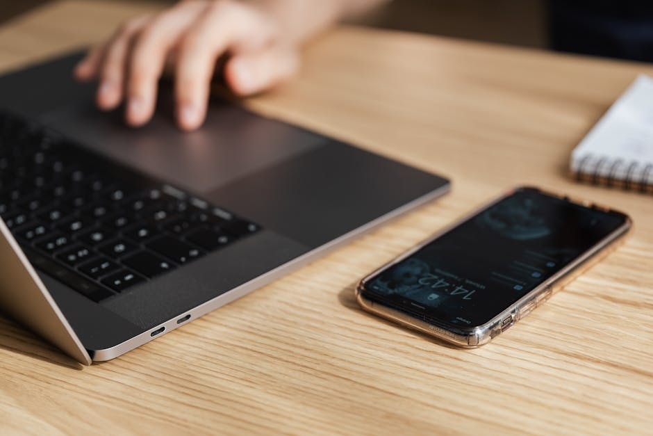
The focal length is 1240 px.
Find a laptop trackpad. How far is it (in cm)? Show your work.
Position in the image: (187, 151)
Edges: (43, 119), (318, 144)
Span in the image = sqrt((318 - 43)^2 + (144 - 119)^2) = 276 px
Actual span ≈ 17.4 cm
Depth = focal length * actual span / span in the image = 1240 * 17.4 / 276 = 78.2 cm
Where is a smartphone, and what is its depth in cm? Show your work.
Position in the image: (491, 266)
Edges: (372, 312), (624, 214)
Span in the image = sqrt((624 - 372)^2 + (312 - 214)^2) = 270 px
Actual span ≈ 13.4 cm
Depth = focal length * actual span / span in the image = 1240 * 13.4 / 270 = 61.5 cm
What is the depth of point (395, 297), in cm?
59.9
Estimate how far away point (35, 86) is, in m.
0.878
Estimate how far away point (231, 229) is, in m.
0.654
